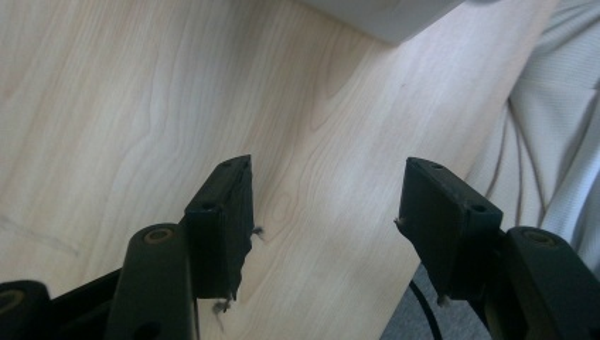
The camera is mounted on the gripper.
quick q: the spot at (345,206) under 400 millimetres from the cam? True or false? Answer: true
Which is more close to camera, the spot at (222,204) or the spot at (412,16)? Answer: the spot at (222,204)
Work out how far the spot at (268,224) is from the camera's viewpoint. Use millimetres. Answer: approximately 250 millimetres
